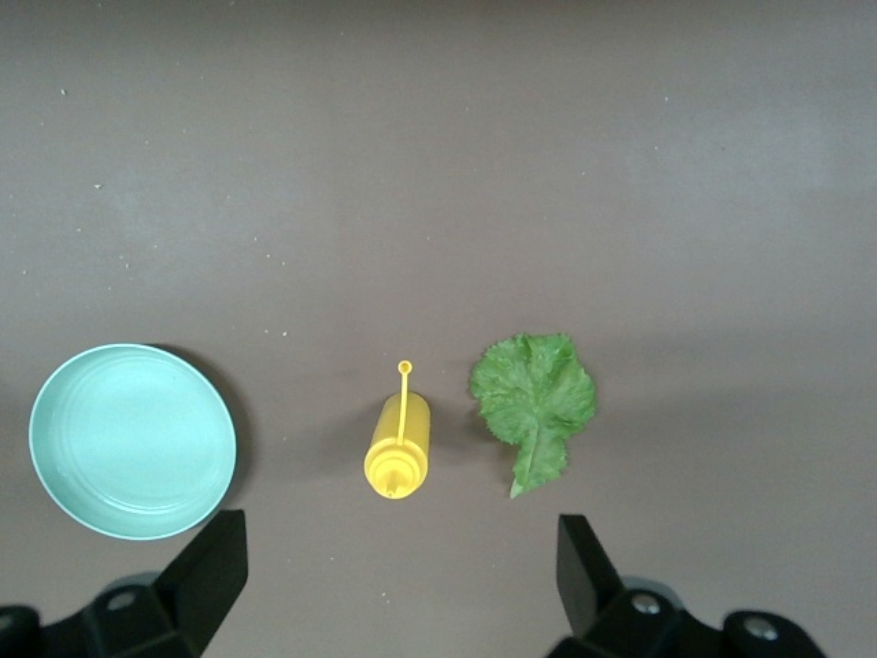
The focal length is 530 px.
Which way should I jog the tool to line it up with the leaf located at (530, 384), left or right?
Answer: To line up with the leaf located at (530, 384), the gripper must shift right.
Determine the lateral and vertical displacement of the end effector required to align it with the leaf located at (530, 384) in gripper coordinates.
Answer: The sideways and vertical offset from the gripper's axis to the leaf located at (530, 384) is 0.102 m to the right and 0.034 m down.
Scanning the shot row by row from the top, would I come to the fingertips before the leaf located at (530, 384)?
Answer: No.
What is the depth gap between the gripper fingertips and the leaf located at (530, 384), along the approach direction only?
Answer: In the gripper's forward direction, the gap from the tips to the leaf located at (530, 384) measures 0.357 m.
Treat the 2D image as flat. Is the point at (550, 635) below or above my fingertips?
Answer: In the 2D image, the point at (550, 635) is below the fingertips.
